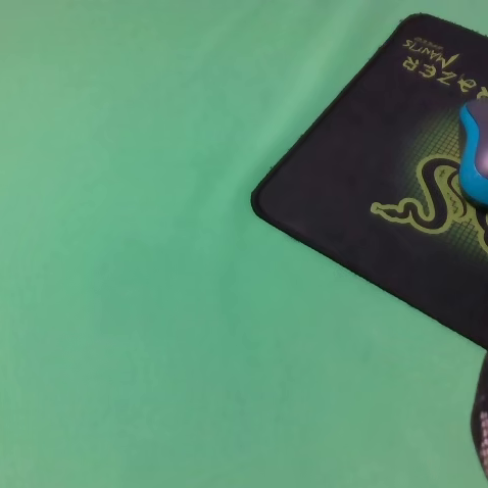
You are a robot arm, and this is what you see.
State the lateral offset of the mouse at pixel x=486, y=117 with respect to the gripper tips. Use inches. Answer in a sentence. The sideways correction needed to align the end effector with the mouse at pixel x=486, y=117 is 7.7 in to the right.
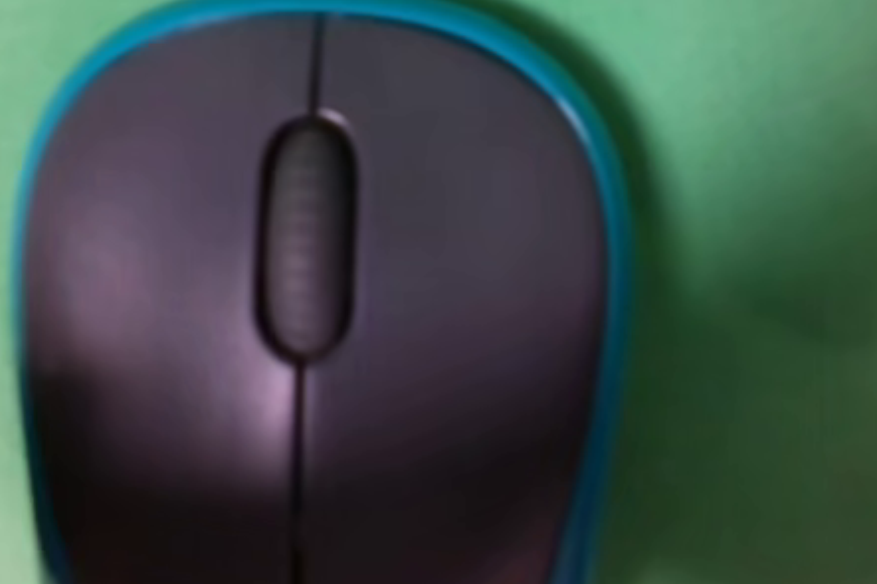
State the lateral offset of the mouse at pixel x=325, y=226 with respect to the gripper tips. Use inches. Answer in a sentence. The sideways correction needed to align the end effector with the mouse at pixel x=325, y=226 is 0.4 in to the left.
